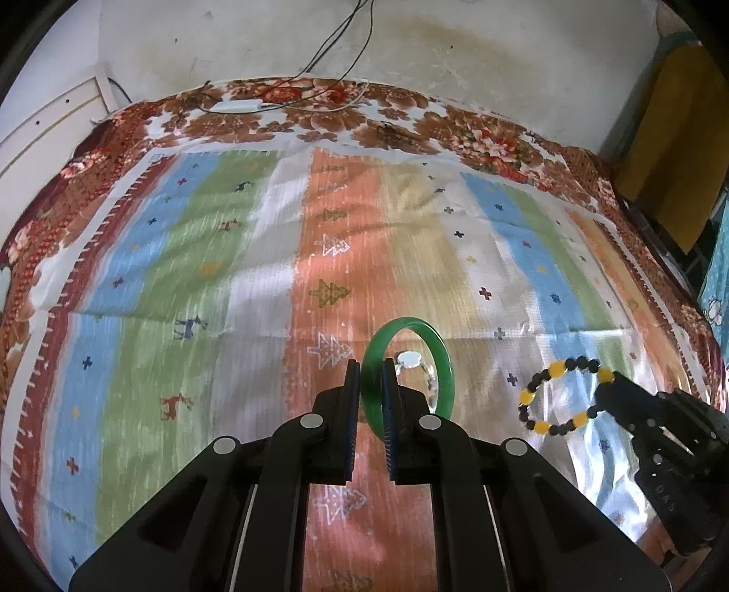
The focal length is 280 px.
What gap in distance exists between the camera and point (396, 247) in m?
0.358

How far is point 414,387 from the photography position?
0.249m

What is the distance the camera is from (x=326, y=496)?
6.81 inches

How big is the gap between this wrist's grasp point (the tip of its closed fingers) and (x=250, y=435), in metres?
0.134

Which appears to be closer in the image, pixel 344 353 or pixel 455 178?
pixel 344 353

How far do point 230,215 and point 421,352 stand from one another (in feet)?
0.995

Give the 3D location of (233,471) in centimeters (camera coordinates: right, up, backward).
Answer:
(-3.5, -4.4, -5.6)

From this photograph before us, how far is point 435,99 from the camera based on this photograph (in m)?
0.702

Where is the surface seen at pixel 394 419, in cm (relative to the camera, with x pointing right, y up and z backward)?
(0.8, -3.7, -8.1)

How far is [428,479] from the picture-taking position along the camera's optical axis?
6.5 cm

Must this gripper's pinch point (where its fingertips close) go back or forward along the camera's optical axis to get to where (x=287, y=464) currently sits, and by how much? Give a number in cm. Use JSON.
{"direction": "back", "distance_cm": 7.1}

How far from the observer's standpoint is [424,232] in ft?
1.275

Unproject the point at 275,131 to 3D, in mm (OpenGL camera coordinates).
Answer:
(-212, 383, -525)

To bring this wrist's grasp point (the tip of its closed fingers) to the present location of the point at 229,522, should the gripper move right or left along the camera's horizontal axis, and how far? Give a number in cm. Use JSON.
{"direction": "left", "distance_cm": 3.3}

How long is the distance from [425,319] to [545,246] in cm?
33.7

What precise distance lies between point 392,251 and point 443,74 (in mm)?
751

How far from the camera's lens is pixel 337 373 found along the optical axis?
0.245 metres

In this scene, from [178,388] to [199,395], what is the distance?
0.023 m

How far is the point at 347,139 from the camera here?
54.6 centimetres

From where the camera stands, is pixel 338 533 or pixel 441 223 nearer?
pixel 338 533

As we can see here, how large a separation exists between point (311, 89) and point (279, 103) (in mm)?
115

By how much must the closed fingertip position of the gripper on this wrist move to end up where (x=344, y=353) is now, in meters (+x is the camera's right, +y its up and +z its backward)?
(-0.024, -0.014, -0.128)

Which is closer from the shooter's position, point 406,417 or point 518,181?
point 406,417

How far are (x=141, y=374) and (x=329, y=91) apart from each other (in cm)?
81.6

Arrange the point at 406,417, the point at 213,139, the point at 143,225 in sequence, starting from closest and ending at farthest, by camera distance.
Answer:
the point at 406,417 → the point at 143,225 → the point at 213,139

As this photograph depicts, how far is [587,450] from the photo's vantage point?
22.0cm

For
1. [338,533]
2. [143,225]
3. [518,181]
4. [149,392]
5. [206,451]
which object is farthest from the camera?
[518,181]
